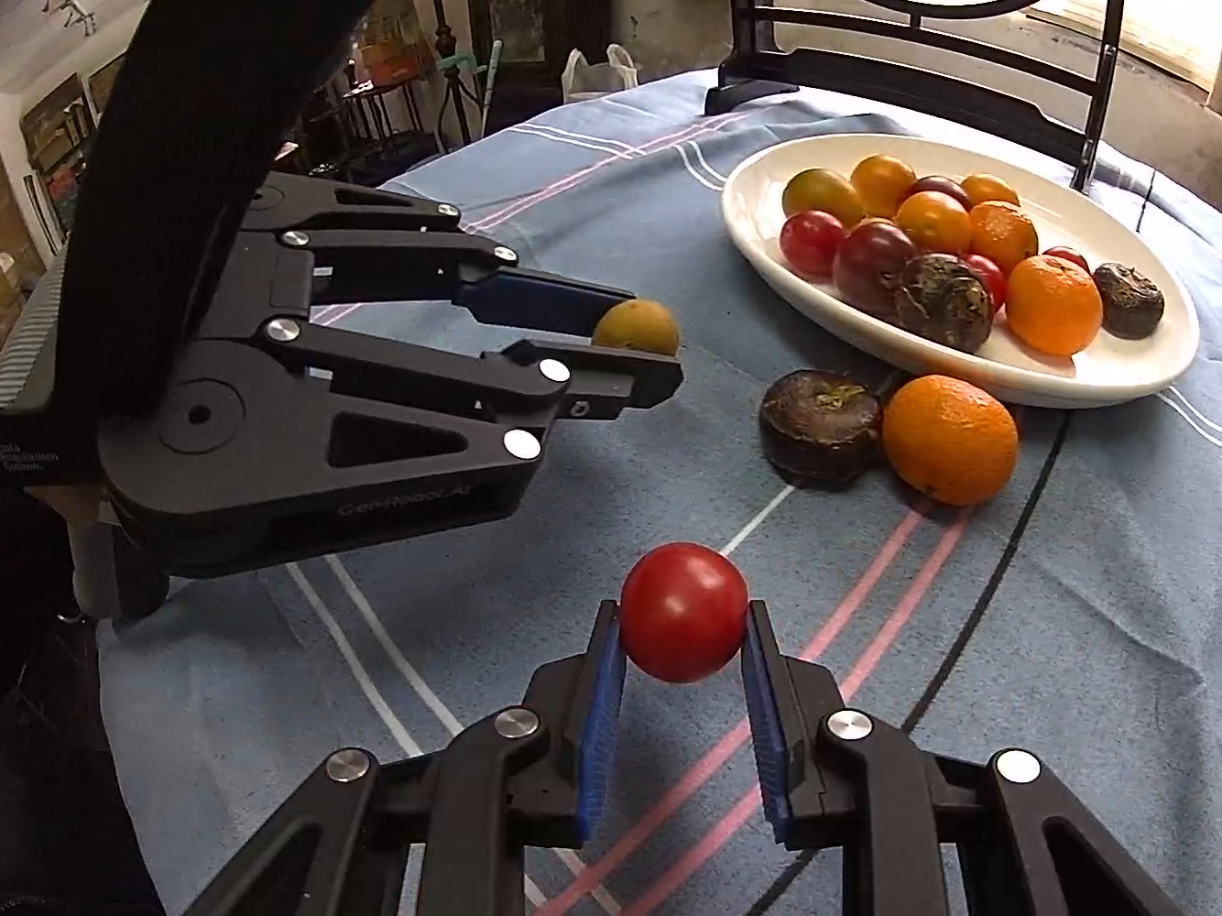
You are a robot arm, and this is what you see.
Operator: In a horizontally flipped copy of this photo, which side would the red tomato at column 682, row 602 be on compared with the orange at column 947, row 436, left or right?
Robot: Right.
Operator: To slide the orange at column 947, row 436 away from the centre of the photo, which side of it should I push, left or right?
Robot: Left.
Operator: If the gripper traveled in a straight line from the camera to each object, which trip would be shorter, the dark fruit at column 820, row 419 or the red tomato at column 682, row 602?
Robot: The red tomato.
